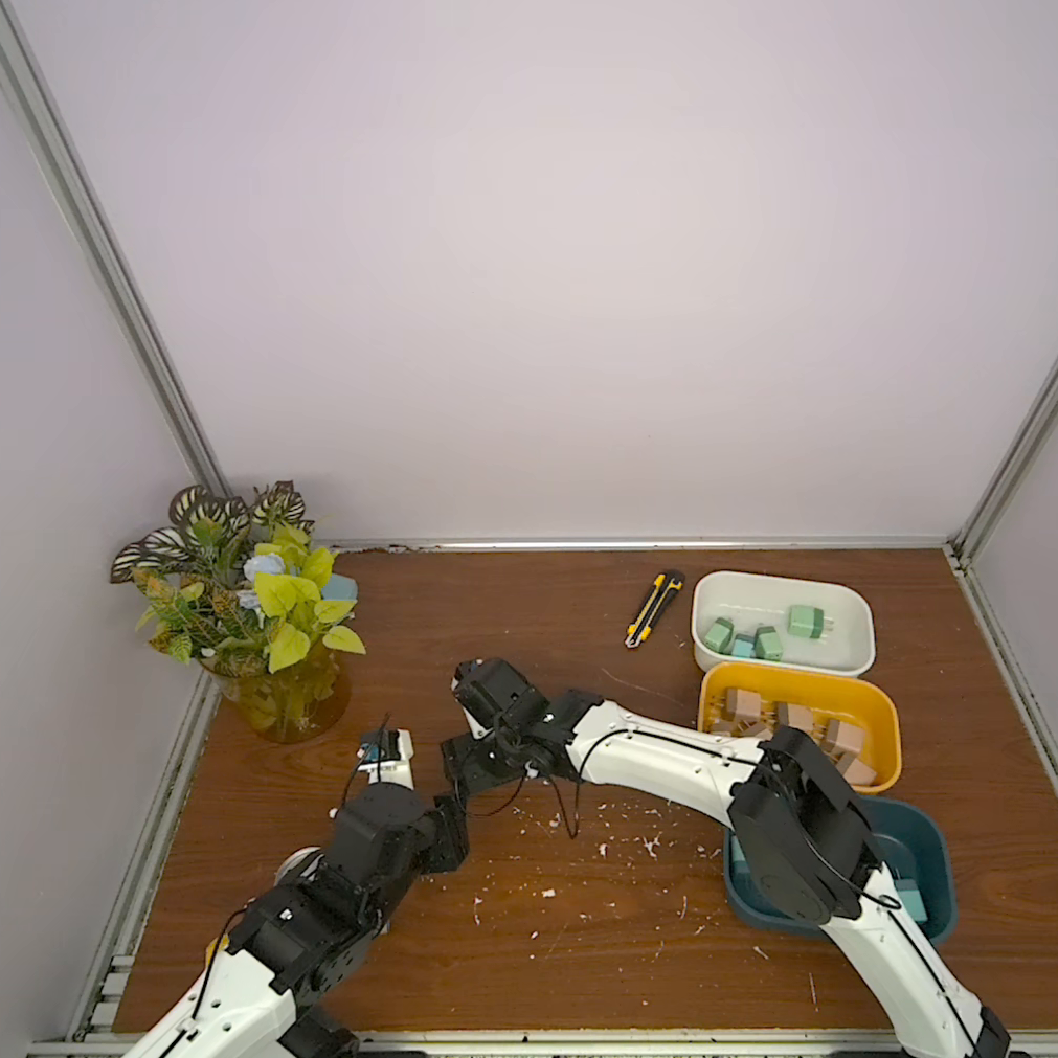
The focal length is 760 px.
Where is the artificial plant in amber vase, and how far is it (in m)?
(265, 605), 0.819 m
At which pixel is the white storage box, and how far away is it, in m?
(772, 621), 1.111 m
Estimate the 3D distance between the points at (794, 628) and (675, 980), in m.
0.518
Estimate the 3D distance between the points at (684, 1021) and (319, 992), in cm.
41.4
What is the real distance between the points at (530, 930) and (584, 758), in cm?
28.9
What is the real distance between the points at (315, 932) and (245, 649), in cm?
41.3
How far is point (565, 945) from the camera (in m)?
0.844
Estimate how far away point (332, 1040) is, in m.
0.663
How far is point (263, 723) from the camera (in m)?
1.008
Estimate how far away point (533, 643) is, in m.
1.094
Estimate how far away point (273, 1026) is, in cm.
53.3
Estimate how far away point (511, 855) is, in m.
0.908
